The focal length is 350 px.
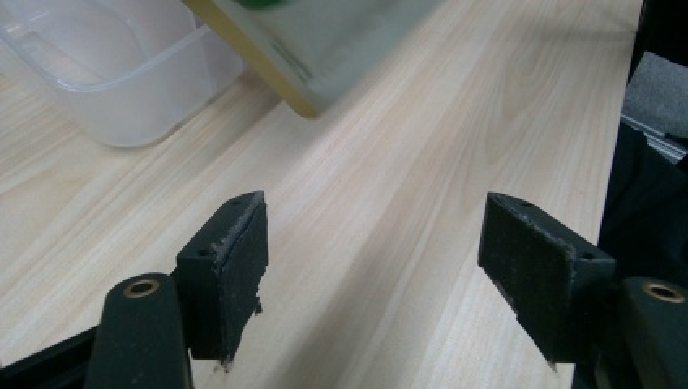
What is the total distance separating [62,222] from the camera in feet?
0.520

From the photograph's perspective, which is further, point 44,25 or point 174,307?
point 44,25

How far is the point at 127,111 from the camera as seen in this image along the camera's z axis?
15.4cm

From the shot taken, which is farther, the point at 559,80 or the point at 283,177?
the point at 559,80

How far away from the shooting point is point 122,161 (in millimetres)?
178

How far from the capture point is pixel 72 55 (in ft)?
0.685

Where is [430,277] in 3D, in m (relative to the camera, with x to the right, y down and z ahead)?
(0.041, 0.039, 0.164)

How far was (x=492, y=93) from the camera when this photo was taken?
0.780ft

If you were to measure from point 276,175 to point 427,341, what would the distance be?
10.7 cm

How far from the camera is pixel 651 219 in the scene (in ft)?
0.876

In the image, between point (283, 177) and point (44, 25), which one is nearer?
point (283, 177)

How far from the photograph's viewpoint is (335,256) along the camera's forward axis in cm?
16.5

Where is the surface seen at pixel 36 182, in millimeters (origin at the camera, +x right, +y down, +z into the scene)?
(-147, -6, 167)

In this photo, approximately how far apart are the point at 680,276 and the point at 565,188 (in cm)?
11.3

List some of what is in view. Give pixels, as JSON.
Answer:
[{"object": "blurred snack bag", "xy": [325, 42]}]

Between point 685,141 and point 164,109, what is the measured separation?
155.7 centimetres

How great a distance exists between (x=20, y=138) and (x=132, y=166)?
0.196 ft

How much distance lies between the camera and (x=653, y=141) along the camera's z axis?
1.123 meters
